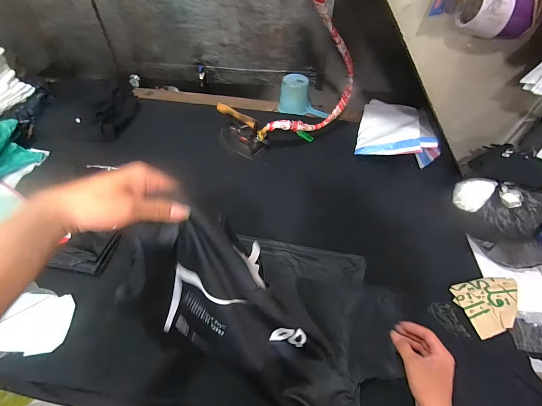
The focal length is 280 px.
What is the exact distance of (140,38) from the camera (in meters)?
1.512

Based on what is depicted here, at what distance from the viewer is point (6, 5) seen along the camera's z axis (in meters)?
1.258

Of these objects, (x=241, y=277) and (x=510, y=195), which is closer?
(x=241, y=277)

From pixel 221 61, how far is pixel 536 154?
4.459 feet

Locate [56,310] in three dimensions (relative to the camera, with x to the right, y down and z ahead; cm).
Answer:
(-49.2, 24.6, 63.3)

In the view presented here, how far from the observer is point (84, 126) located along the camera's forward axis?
0.986 m

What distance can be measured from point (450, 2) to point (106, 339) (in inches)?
38.27

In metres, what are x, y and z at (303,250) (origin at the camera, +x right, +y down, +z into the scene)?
(0.090, 0.131, 0.754)

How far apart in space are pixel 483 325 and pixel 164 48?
68.50 inches

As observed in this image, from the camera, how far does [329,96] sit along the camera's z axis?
1549 mm

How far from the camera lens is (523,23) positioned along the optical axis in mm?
502

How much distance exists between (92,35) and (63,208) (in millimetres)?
1530

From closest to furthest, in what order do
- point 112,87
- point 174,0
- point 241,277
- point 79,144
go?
point 241,277 < point 79,144 < point 112,87 < point 174,0

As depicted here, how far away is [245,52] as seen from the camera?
4.775ft

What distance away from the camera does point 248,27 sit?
1374 millimetres

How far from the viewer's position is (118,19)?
1.363 m

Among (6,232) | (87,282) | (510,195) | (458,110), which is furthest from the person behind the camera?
(458,110)

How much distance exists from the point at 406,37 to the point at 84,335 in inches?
38.75

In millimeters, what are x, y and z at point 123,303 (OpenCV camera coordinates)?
(-358, 243, 670)

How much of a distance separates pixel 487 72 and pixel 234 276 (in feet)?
2.430

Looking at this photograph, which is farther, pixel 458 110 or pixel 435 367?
pixel 458 110

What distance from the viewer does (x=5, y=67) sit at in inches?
37.00

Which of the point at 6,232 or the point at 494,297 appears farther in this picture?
the point at 494,297
